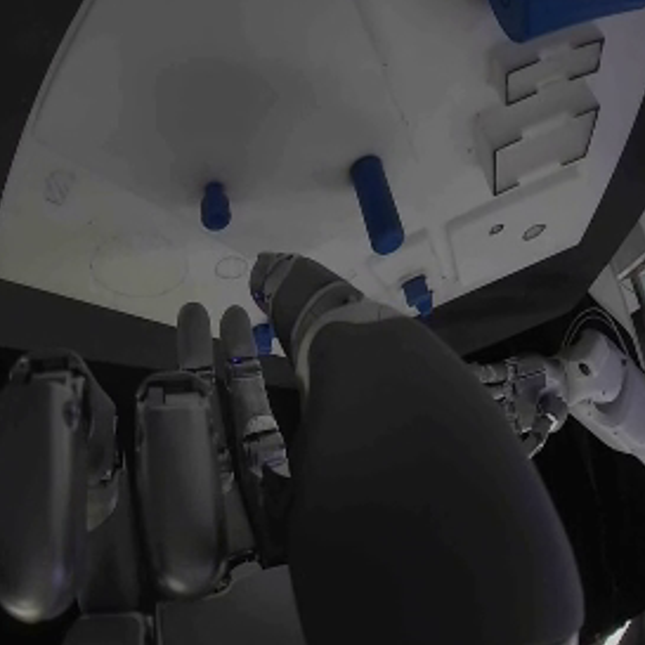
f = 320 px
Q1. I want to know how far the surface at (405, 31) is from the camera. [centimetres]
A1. 10.5 centimetres.

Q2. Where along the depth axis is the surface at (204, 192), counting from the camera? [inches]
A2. 5.3 inches.

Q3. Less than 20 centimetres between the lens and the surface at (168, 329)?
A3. No.

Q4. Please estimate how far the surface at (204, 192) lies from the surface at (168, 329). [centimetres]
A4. 15.8 centimetres.

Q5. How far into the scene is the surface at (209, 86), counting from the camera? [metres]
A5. 0.095 metres.

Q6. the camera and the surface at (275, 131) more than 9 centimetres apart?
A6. Yes.

